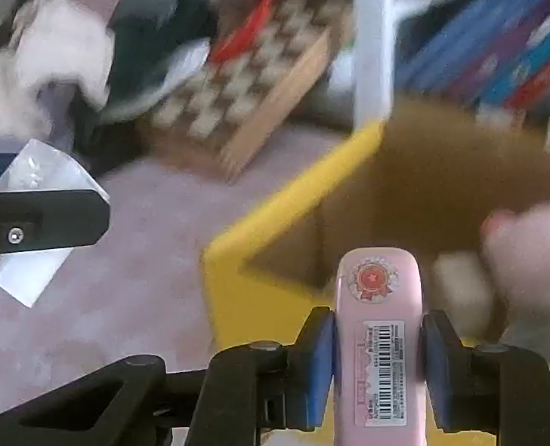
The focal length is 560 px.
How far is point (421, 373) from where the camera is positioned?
112 mm

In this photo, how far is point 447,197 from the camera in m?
0.423

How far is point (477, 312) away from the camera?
35.7cm

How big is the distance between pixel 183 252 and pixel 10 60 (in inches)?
15.19

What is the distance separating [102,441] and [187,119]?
575 mm

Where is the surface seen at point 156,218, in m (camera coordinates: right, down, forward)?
(-0.116, -0.004, 0.548)

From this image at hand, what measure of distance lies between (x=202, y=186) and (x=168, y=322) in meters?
0.212

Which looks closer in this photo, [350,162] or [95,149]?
[350,162]

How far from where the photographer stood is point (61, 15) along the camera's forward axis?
2.079 feet

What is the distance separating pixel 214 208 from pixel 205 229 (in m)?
0.037

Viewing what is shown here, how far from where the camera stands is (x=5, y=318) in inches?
16.94

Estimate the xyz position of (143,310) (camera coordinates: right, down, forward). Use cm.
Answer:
(-10.5, 6.9, 43.5)

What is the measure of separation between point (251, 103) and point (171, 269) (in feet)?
0.714

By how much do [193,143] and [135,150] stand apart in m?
0.102

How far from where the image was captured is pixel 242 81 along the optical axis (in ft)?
2.064

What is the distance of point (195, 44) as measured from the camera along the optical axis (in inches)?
29.12

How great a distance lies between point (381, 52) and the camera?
601 millimetres

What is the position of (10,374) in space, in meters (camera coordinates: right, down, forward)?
(-0.199, 0.112, 0.377)

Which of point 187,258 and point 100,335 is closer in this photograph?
point 100,335

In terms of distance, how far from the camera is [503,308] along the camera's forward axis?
35.4 cm

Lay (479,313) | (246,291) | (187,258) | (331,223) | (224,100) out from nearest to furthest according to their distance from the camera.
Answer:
(246,291) < (479,313) < (331,223) < (187,258) < (224,100)

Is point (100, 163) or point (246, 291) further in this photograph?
point (100, 163)

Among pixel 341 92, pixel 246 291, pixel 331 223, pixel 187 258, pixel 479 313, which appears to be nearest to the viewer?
pixel 246 291
